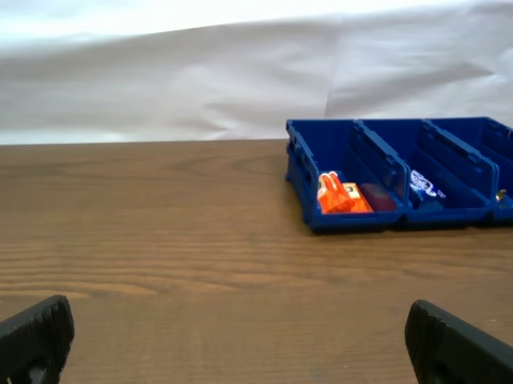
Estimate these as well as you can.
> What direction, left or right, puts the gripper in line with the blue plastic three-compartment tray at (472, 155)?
right
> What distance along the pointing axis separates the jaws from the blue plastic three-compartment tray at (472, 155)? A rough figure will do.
31 centimeters
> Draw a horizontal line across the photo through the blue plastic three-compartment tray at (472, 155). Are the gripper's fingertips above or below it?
below
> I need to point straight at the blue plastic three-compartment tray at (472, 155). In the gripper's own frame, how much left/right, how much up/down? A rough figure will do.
25 centimeters to the right; 6 centimeters down
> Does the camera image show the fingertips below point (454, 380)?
no
